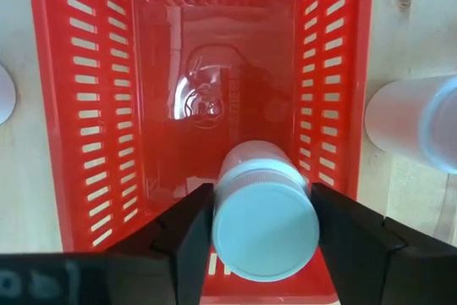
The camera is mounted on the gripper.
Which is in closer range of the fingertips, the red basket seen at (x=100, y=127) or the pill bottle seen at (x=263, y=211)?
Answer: The pill bottle.
